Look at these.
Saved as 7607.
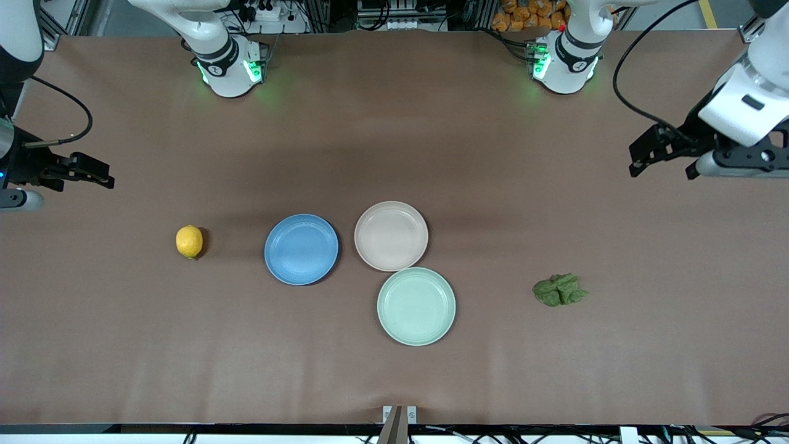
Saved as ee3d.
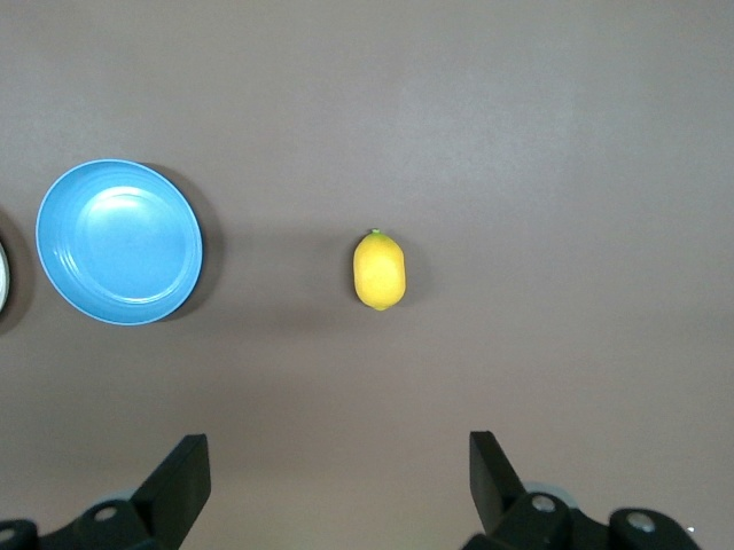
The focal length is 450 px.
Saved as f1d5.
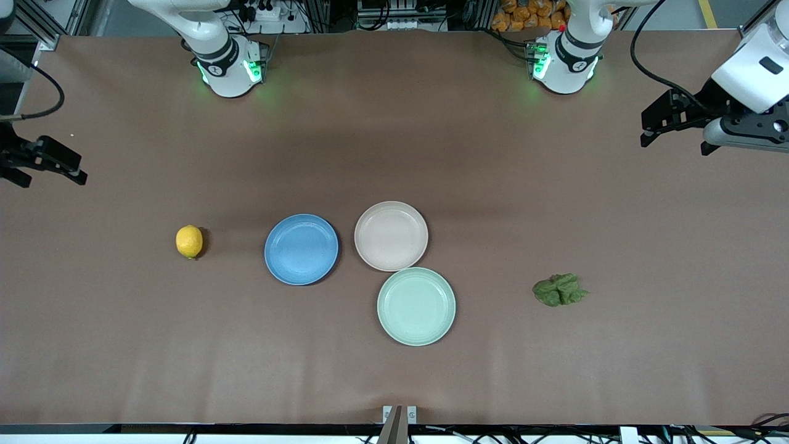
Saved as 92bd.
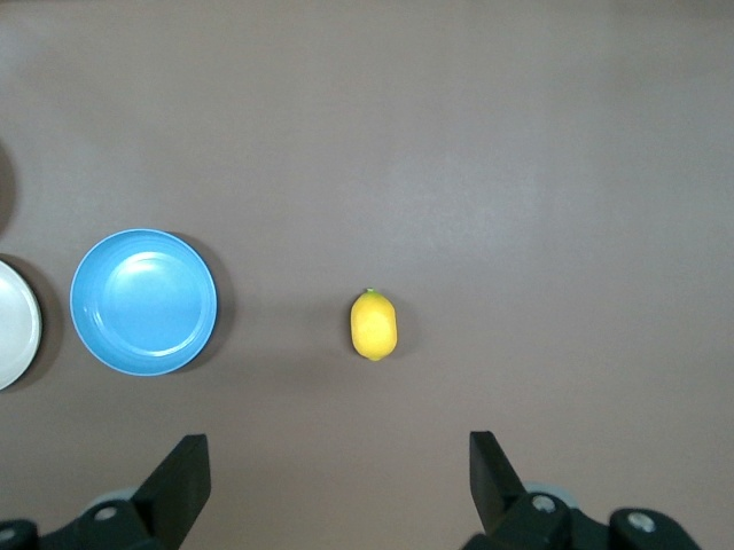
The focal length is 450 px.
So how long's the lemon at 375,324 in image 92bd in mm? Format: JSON {"result_mm": 90}
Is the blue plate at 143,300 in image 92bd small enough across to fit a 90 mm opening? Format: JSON {"result": false}
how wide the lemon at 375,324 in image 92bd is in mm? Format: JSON {"result_mm": 59}
